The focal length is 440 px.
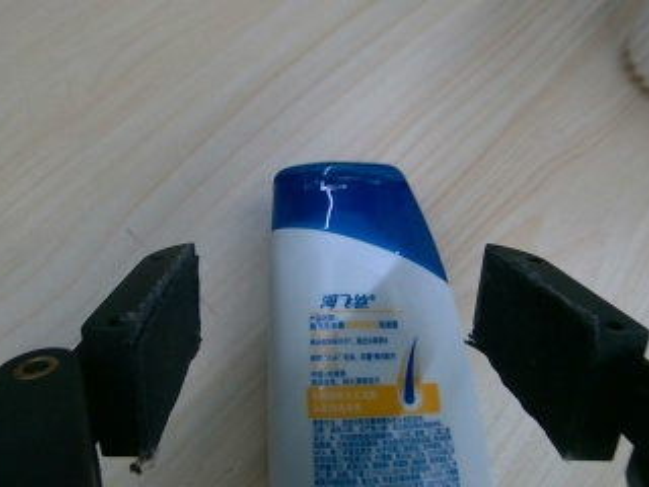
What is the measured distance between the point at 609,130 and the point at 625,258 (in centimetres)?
5.3

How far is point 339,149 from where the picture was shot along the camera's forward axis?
171 millimetres

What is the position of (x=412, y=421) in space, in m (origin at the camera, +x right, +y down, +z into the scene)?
(0.022, 0.044, 0.111)

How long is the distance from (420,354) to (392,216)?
39 millimetres

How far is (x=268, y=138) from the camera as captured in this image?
169 mm

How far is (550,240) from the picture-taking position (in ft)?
0.547

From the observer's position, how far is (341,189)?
12.8 cm

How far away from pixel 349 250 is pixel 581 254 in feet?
0.321

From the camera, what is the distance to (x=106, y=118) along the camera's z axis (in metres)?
0.167

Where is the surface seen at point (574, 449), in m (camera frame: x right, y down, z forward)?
(0.041, 0.034, 0.073)

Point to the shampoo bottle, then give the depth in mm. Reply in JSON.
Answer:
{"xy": [378, 343], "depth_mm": 115}

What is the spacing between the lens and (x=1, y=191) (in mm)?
155

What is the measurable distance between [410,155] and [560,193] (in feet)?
0.193

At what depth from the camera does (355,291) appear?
0.388ft

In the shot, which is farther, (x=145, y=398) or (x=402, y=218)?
(x=402, y=218)

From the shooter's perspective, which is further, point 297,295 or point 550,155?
point 550,155

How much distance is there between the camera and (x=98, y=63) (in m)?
0.174

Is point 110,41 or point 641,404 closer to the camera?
point 641,404
